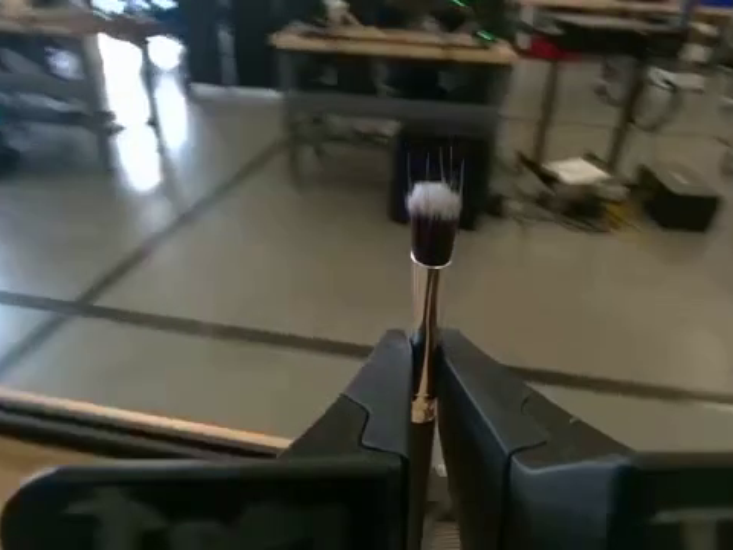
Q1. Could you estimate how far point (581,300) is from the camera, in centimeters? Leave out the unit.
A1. 205.4

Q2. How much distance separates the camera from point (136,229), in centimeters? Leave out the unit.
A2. 242.9

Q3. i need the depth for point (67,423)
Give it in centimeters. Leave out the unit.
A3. 35.7

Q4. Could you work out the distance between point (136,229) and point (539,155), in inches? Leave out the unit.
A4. 94.1

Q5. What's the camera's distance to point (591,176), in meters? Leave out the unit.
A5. 2.898

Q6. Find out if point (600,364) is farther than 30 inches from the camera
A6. Yes.

